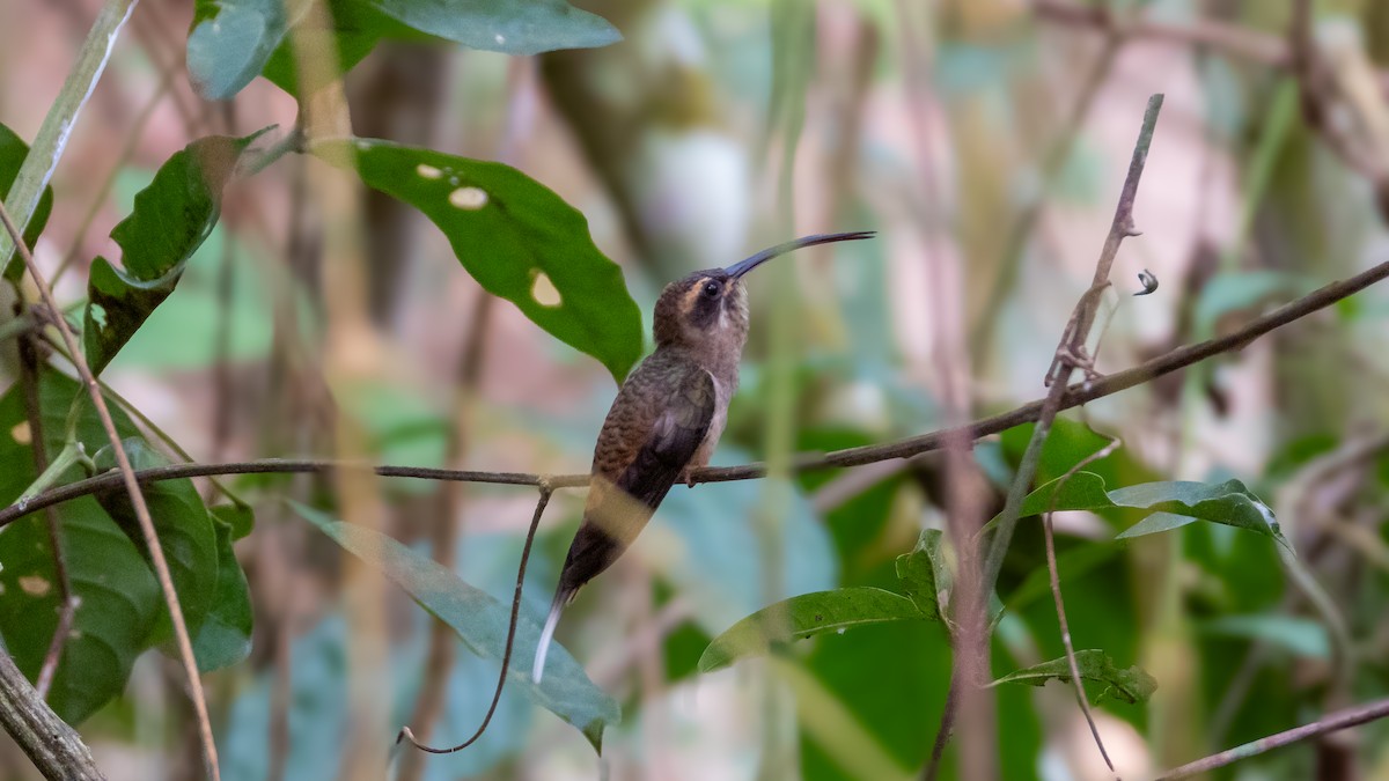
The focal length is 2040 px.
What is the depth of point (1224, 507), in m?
0.393
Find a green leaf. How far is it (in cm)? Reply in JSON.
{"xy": [513, 243], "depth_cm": 45.3}
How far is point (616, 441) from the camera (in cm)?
61.5
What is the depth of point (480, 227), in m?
0.452
